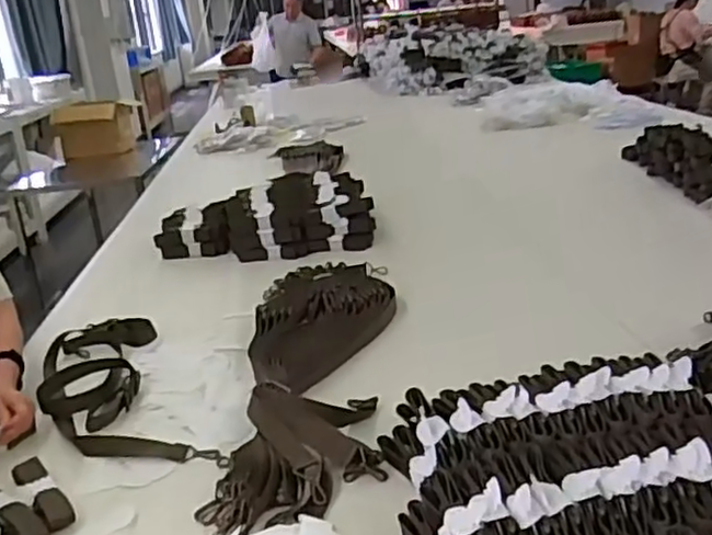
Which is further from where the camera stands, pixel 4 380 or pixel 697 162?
pixel 697 162

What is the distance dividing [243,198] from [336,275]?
2.044ft

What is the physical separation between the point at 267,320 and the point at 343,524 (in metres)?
0.67

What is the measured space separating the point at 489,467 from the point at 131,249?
150.8 centimetres

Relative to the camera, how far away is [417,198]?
2.62m

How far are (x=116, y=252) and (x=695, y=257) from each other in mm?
1563

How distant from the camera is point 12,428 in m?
1.22

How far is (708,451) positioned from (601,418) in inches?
6.53

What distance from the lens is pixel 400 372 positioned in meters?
1.30

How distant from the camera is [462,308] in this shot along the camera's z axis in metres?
1.53

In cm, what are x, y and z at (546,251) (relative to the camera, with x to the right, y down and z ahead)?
(49.1, -4.1, 188.9)

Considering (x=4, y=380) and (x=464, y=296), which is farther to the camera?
(x=464, y=296)

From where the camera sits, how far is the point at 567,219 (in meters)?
2.16

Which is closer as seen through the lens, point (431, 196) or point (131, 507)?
point (131, 507)

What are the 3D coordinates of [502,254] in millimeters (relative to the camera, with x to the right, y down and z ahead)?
(389, -34, 1946)

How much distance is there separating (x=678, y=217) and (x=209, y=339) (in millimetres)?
1296

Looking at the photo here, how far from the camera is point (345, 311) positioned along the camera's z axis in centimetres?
159.1

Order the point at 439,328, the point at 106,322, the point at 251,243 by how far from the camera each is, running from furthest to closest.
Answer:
the point at 251,243
the point at 106,322
the point at 439,328

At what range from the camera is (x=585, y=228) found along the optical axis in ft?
6.76

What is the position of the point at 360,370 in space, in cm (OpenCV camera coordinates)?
(0.9, 18.8, 134.6)

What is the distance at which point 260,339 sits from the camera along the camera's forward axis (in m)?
1.49

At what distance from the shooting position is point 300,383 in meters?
1.31

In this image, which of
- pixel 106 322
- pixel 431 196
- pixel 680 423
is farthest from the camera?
pixel 431 196
